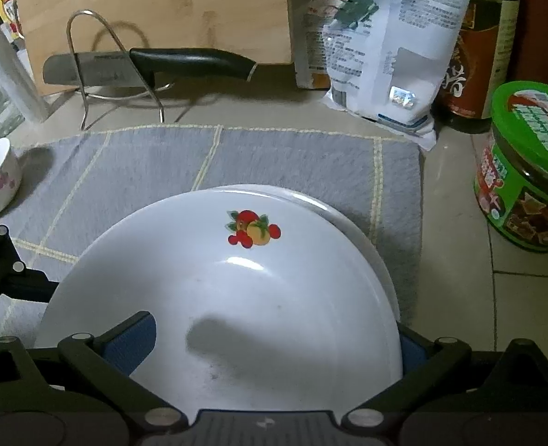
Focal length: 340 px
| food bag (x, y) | <393, 36> |
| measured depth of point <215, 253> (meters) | 0.169 |
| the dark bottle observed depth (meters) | 0.184 |
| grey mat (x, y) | <277, 156> |
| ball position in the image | not in the image |
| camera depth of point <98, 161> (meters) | 0.330 |
